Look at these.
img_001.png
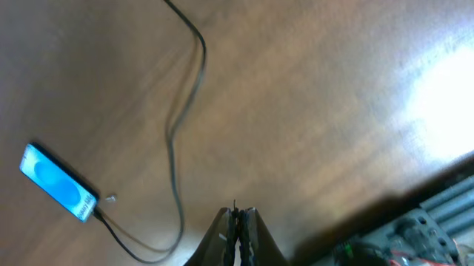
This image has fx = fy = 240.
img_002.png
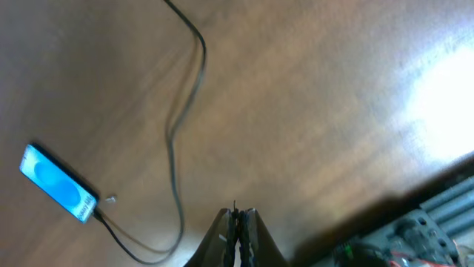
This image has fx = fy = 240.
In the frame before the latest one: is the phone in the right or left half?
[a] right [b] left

b

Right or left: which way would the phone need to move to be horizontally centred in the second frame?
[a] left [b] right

b

